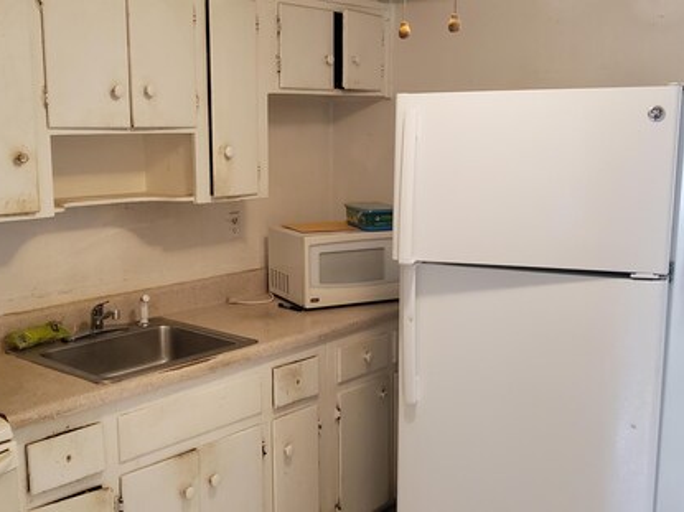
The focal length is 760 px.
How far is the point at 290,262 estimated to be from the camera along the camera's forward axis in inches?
116

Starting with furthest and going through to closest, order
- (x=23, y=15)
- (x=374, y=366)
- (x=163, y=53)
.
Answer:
(x=374, y=366), (x=163, y=53), (x=23, y=15)

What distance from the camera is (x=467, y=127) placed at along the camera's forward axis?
221 centimetres

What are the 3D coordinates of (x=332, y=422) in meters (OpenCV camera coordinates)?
(-0.04, 0.60, 2.72)

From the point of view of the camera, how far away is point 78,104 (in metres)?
2.13

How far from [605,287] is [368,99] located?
160 centimetres

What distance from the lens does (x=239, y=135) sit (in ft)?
8.65

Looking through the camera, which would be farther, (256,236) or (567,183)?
(256,236)

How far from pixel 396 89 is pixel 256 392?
1.59m

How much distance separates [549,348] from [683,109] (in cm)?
73

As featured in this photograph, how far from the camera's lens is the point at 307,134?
11.1 ft

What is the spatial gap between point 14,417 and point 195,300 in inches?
48.6

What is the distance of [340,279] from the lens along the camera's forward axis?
9.62ft

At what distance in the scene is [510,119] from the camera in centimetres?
217

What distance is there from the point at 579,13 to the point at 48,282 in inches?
83.2

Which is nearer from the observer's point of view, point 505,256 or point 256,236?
point 505,256

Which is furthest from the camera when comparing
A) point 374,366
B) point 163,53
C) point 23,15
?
point 374,366

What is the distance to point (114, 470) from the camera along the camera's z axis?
1.98 meters

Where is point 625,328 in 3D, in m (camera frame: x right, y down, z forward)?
(0.76, 0.20, 2.13)

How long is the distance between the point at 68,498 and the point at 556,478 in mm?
1384

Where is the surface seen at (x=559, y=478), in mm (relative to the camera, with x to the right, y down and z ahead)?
(631, 650, 2283)

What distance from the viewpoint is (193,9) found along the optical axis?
7.94 ft
